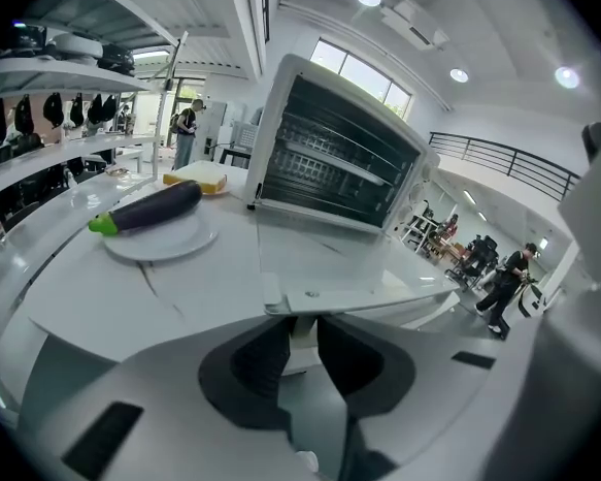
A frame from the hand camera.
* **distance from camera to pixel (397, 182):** 32.8 centimeters
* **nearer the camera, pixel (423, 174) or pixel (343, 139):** pixel (343, 139)
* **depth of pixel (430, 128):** 356.0 centimeters
